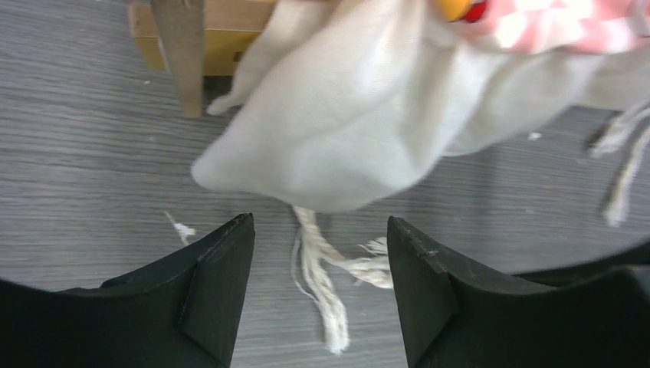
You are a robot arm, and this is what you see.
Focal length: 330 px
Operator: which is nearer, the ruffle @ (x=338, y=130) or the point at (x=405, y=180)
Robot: The ruffle @ (x=338, y=130) is in front.
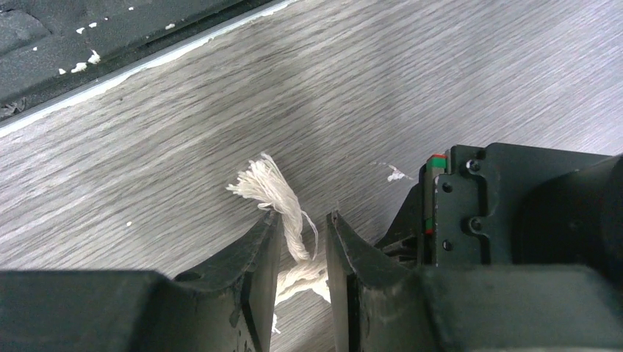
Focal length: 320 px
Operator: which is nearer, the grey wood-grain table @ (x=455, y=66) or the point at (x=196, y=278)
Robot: The point at (x=196, y=278) is in front.
